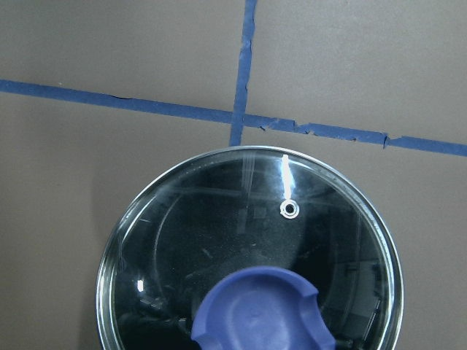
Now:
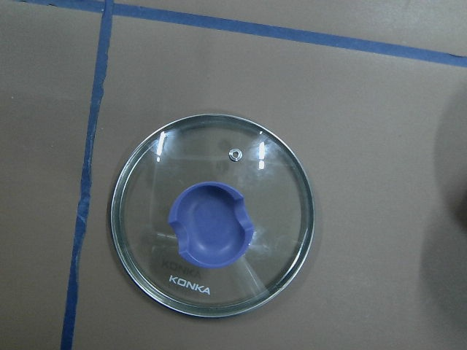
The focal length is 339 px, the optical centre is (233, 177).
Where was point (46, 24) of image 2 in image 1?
out of view
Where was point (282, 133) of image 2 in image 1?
out of view
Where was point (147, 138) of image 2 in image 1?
out of view
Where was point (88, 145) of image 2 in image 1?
out of view
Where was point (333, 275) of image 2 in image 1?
out of view
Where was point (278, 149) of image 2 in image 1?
out of view
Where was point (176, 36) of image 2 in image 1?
out of view
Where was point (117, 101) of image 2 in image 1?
out of view
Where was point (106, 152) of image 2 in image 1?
out of view
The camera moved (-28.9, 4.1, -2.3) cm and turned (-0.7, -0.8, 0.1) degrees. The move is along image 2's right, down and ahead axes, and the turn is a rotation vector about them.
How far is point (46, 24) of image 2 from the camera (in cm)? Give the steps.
Same point in image 1: out of view, so can't triangulate
Depth ≈ 28.8 cm
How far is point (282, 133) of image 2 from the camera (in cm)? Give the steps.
Same point in image 1: out of view, so can't triangulate
Depth ≈ 29.6 cm
